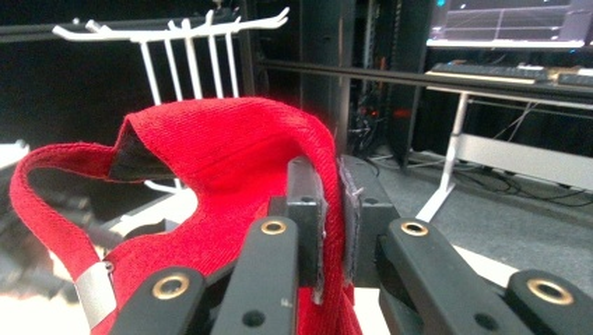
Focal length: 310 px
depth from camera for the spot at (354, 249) 3.3 inches
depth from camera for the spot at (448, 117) 79.8 inches
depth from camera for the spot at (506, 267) 21.0 inches
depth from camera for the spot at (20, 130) 35.8 inches
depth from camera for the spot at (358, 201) 3.2 inches
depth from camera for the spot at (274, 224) 2.9 inches
